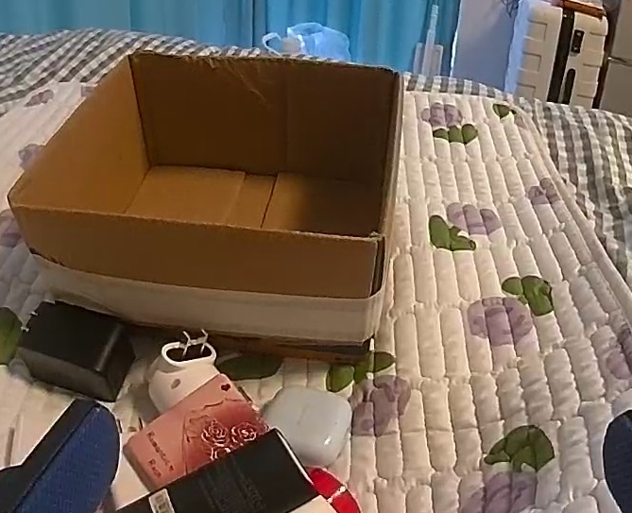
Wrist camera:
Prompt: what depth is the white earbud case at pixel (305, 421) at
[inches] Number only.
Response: 12

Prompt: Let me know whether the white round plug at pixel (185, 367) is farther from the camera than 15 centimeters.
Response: yep

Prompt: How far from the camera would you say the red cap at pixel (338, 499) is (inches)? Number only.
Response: 10

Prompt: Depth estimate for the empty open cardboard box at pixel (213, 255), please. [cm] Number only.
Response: 30

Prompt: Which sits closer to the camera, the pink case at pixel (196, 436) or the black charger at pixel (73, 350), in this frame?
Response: pink case

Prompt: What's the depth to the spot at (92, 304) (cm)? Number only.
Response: 35

